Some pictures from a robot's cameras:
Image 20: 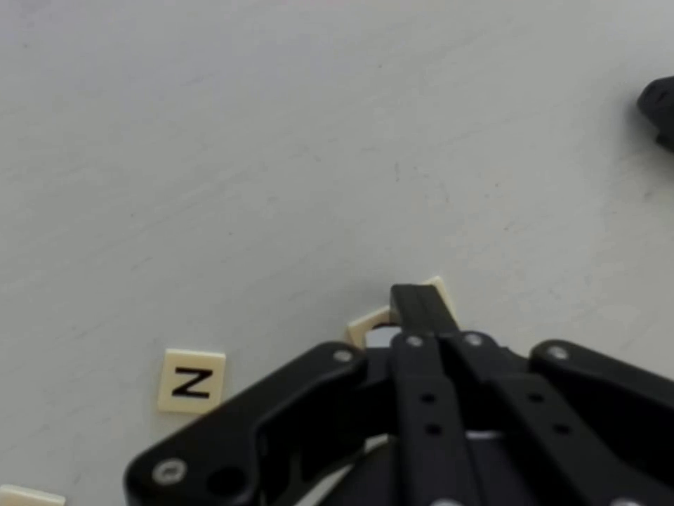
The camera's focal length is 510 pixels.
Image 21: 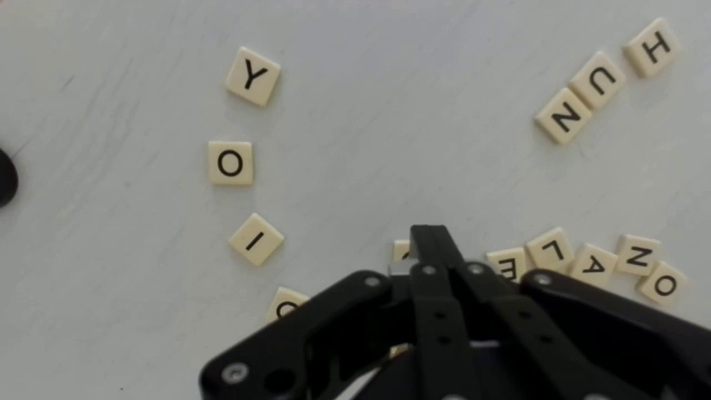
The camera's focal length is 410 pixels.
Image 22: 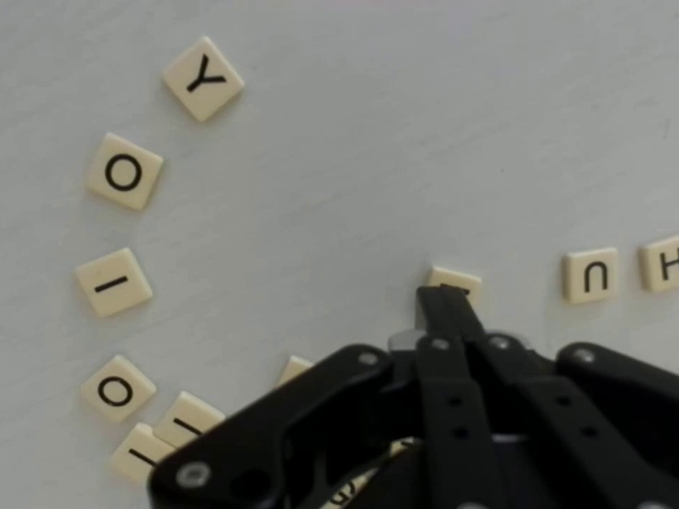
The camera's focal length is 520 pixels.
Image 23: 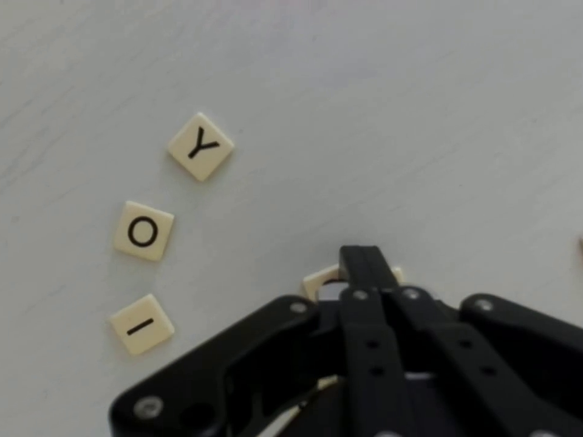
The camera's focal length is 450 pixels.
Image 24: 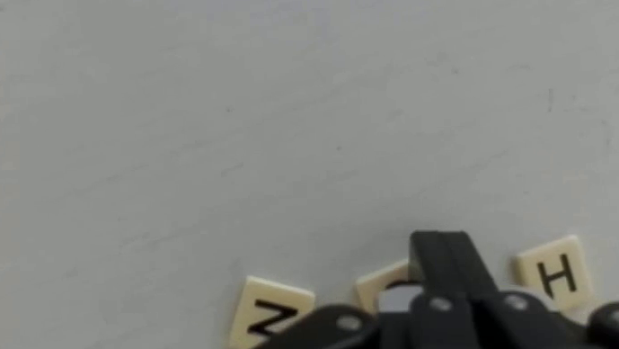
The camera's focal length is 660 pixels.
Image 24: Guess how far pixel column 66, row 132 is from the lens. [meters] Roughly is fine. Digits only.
0.17

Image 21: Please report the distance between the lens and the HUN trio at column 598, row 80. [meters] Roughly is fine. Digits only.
0.19

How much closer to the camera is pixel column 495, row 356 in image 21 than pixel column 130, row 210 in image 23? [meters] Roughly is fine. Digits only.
0.07

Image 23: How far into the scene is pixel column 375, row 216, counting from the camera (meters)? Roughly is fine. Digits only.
0.18

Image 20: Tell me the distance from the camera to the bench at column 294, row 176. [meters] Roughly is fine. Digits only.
0.17

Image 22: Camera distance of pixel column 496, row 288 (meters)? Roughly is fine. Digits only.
0.19

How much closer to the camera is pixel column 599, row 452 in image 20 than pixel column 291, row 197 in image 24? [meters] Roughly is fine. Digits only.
0.09

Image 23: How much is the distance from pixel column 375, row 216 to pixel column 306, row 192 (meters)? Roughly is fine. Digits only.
0.03

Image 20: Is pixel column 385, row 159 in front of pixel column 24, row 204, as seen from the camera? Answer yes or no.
no

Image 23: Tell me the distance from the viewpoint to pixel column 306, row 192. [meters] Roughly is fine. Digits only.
0.17

